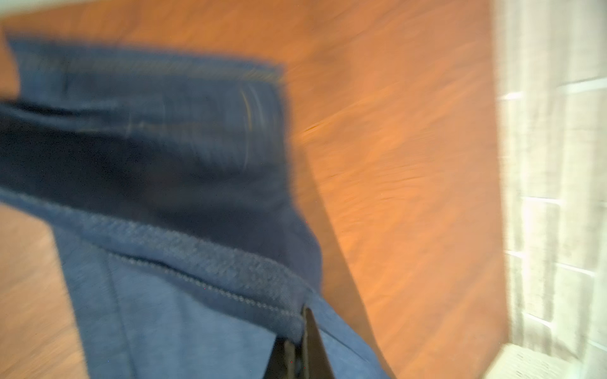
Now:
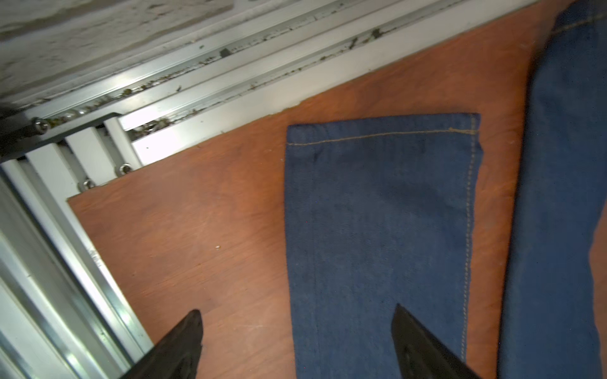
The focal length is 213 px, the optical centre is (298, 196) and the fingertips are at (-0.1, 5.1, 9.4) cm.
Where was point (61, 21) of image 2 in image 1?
out of view
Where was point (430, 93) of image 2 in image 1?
[207, 28]
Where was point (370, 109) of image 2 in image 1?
[128, 37]
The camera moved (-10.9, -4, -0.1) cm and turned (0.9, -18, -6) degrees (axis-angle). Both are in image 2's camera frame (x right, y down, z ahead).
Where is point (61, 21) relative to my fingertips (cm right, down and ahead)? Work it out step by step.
Match in image 1: out of view, so can't triangulate
Estimated depth ≈ 11.7 cm
Right of the camera ≈ -13.1 cm
Down from the camera ≈ -9.1 cm
From the fingertips = (right, down, depth) - fingertips = (-13.1, -9.1, 11.7) - (-0.1, 5.1, 9.4) = (-13.0, -14.2, 2.3) cm
Between the fingers? no
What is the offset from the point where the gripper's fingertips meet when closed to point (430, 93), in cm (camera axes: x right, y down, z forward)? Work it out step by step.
Match in image 1: (207, 28)
Lens distortion: small
With the camera's turn undone = (207, 28) rotated by (-0.9, 18, 6) degrees = (295, 39)
Disparity in x = 295 - 430 = -135 px
Pixels from centre = 295 - 298 = -3 px
Depth = (focal length · move right - pixels from centre · move ahead) / disparity = (213 · (-10.9) - (-3) · (-0.1)) / (-135) = (-2321.7 - 0.3) / (-135) = -2322 / (-135) = 17.2 cm
Right of the camera ≈ 10.7 cm
Down from the camera ≈ -7.8 cm
From the fingertips = (right, down, depth) - fingertips = (10.7, -7.8, 17.2) - (-0.1, 5.1, 9.4) = (10.8, -12.9, 7.8) cm
Between the fingers? no
